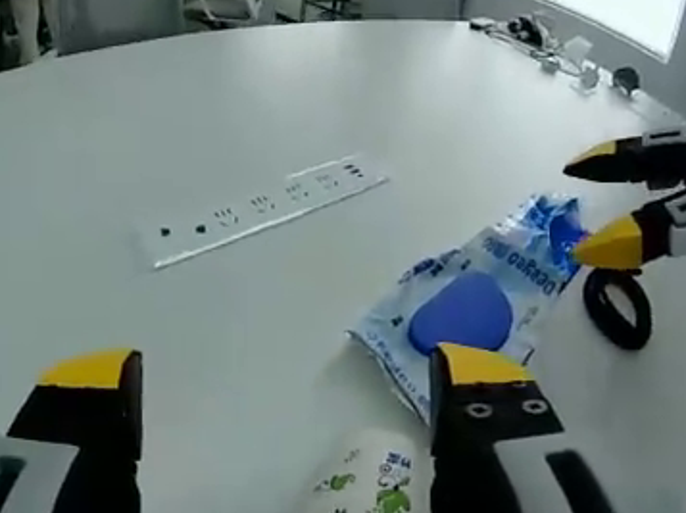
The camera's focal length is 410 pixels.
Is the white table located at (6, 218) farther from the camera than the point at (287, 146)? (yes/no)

No

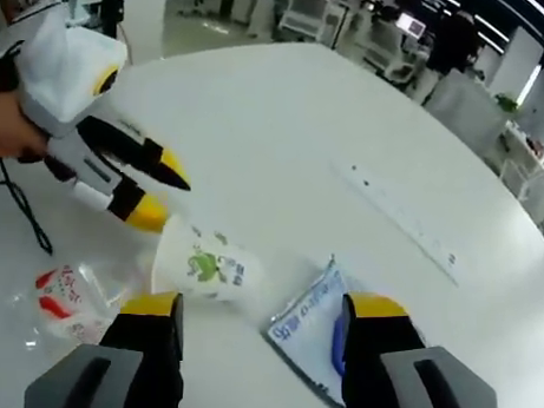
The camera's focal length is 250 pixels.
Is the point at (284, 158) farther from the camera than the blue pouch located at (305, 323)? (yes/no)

Yes

